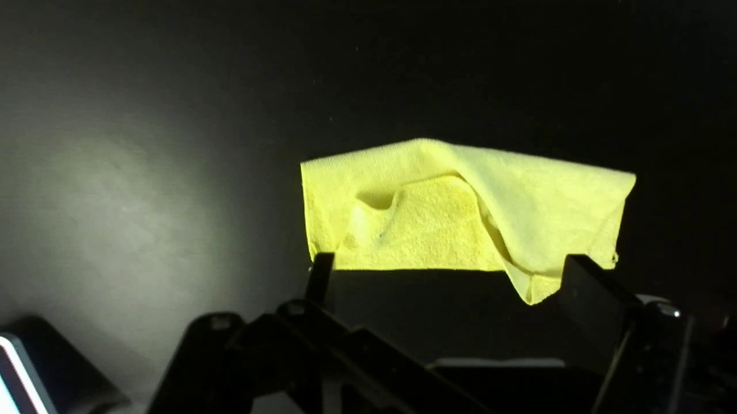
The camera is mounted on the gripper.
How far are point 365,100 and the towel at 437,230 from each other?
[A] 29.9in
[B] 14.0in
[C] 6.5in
[C] 6.5in
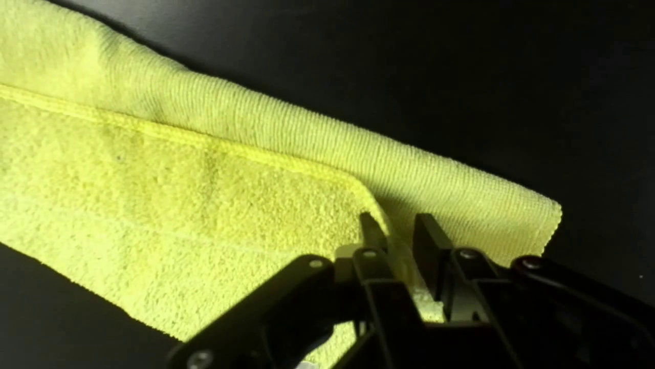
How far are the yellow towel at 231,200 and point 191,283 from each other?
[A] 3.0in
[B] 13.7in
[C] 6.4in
[A] 3.0in
